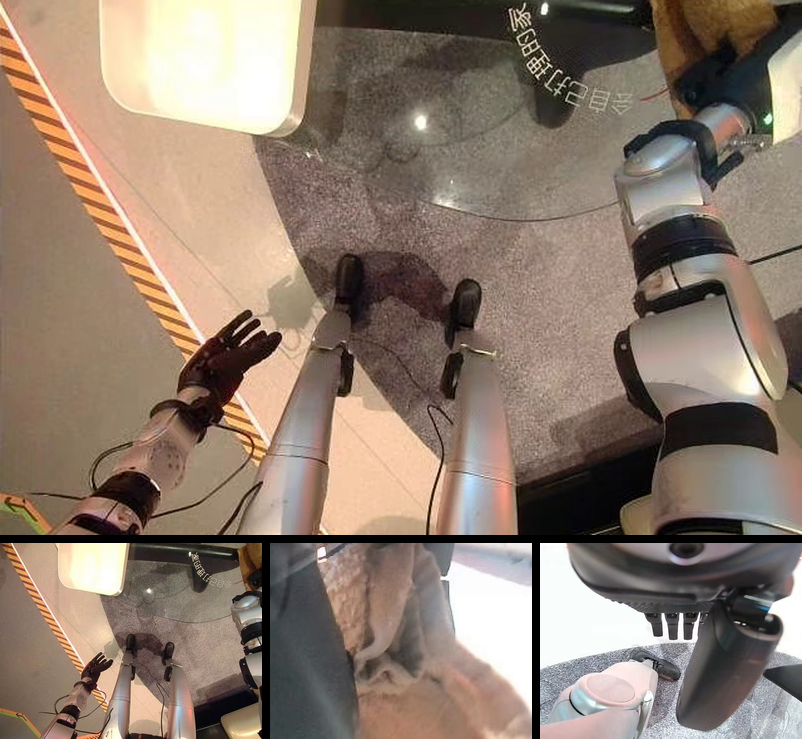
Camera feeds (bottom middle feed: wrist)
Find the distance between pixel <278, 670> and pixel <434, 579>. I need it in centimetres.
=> 6.0 cm
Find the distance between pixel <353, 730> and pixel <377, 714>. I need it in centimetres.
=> 4.0 cm
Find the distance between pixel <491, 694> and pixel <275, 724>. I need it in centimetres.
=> 9.9 cm
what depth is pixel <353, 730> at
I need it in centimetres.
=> 9.1 cm
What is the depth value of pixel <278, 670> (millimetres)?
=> 59 mm
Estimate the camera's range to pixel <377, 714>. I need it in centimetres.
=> 13.0 cm
